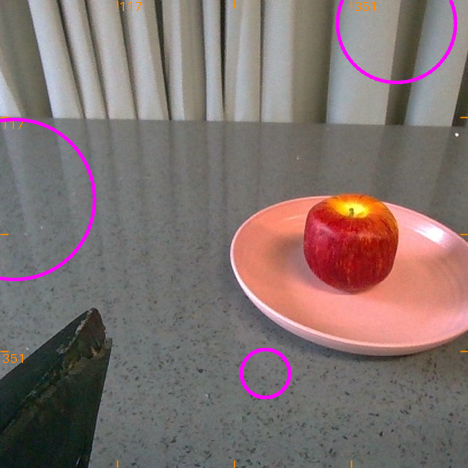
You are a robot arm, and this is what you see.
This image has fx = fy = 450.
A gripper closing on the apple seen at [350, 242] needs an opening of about 7 cm.
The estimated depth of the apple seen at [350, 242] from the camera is 30 cm.
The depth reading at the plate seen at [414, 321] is 31 cm.
